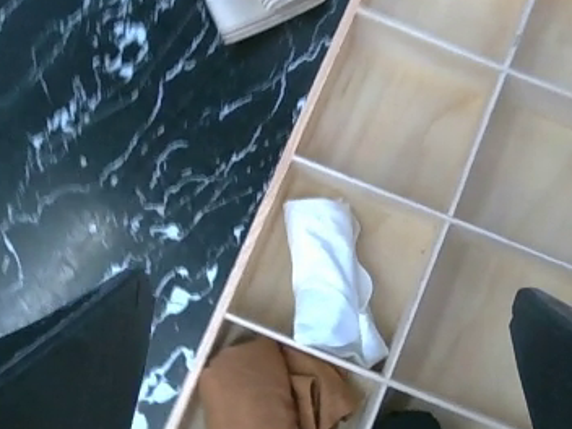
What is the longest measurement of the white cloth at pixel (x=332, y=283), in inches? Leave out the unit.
4.0
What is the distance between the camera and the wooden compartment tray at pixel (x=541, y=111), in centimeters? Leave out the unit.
45.6
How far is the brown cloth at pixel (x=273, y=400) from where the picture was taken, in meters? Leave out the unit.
0.387
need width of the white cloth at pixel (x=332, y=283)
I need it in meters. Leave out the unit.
0.052
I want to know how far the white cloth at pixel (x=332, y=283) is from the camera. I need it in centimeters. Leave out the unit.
40.4
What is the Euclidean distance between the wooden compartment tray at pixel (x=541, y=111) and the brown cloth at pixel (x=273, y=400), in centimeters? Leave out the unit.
27.3
